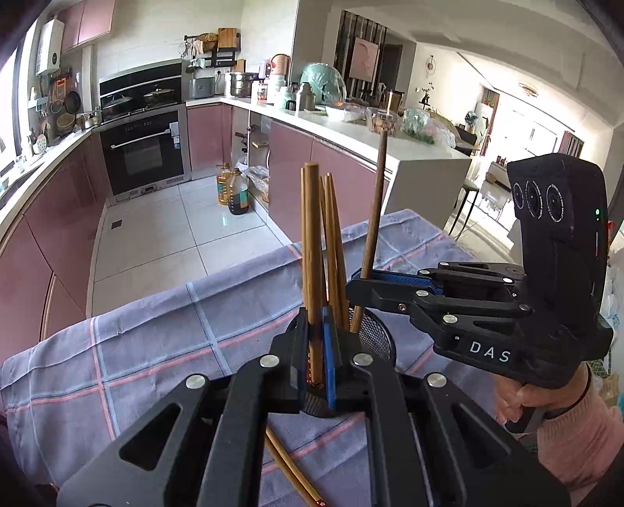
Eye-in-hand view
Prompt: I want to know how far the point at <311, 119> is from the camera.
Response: 2.8 ft from the camera.

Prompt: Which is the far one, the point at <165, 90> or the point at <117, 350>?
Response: the point at <165, 90>

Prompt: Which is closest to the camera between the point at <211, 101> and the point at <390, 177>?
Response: The closer one is the point at <390, 177>.

